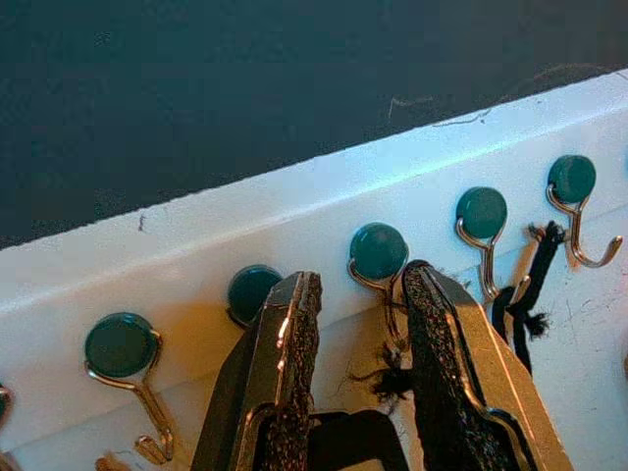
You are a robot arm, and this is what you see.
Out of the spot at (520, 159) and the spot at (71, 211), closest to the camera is the spot at (71, 211).
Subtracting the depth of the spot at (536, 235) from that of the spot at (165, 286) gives -27 mm.
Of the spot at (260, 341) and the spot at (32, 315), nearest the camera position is the spot at (260, 341).
